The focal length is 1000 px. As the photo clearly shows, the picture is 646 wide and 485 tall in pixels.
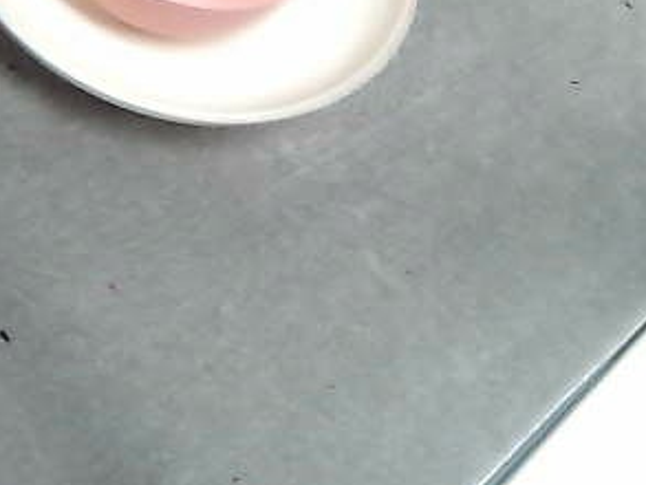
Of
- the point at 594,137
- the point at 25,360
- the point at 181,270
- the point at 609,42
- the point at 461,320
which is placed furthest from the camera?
the point at 609,42

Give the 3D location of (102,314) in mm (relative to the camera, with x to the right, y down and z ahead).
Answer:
(-84, 27, 386)

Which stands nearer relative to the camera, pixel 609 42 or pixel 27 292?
pixel 27 292

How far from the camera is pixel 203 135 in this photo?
1.435 feet

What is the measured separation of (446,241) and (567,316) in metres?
0.063

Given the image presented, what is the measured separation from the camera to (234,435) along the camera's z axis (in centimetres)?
38.2

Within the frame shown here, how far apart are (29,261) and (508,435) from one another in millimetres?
202

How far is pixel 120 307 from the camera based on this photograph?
390 millimetres

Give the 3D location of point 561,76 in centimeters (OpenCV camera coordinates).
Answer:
(12.6, -8.8, 52.6)

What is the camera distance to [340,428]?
0.396 m

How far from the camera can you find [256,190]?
43.2 cm

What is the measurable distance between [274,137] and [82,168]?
0.087 m

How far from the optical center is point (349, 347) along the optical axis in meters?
0.413

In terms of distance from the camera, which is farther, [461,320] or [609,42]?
[609,42]

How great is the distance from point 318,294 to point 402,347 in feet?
0.134

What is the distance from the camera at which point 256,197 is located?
0.431 meters

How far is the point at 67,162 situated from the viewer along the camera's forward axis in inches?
16.15

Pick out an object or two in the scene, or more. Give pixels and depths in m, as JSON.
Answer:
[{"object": "plate", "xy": [259, 56], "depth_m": 0.454}]
